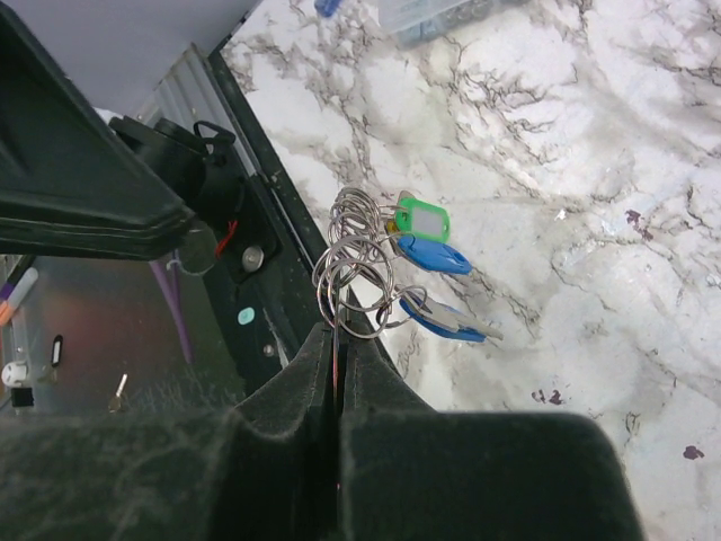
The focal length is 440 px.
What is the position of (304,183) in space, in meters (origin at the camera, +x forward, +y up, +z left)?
(0.467, 0.096, 0.063)

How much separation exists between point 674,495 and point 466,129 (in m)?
0.300

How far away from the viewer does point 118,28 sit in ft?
1.900

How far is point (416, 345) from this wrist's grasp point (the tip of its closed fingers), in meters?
0.224

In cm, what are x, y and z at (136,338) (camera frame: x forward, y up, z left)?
(55.8, -8.3, 28.9)

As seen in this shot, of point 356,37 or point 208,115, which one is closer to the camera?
point 356,37

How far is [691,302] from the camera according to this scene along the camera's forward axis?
27.4 centimetres

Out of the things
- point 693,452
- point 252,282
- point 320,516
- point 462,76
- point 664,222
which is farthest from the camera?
point 252,282

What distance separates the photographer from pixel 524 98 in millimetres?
360

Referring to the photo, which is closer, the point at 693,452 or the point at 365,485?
the point at 365,485

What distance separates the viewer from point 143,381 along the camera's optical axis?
21.00 inches

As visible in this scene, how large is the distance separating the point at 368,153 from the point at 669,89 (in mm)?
245

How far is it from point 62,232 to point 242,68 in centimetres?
53.3

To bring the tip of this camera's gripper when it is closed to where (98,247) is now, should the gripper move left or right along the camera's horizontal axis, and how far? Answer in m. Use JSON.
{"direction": "left", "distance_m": 0.062}

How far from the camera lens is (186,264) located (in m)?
0.537

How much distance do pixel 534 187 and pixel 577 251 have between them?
0.061 metres

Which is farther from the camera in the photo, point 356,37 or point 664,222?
point 356,37

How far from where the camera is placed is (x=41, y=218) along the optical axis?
104 millimetres

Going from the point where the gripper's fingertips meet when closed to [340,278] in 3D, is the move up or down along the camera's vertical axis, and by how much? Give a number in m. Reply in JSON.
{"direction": "up", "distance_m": 0.018}

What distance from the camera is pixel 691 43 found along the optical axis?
1.000 ft

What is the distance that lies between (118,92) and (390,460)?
0.764 metres

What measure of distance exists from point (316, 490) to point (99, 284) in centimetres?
68.1

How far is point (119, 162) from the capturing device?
0.366 feet

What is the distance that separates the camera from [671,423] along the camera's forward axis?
0.266 m

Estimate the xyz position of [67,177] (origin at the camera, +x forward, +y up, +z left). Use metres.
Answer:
(0.105, 0.023, 0.071)

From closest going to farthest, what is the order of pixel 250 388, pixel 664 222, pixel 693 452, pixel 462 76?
1. pixel 693 452
2. pixel 664 222
3. pixel 462 76
4. pixel 250 388

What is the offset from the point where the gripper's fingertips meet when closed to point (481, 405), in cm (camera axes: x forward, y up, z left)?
(17.8, -7.8, -9.3)
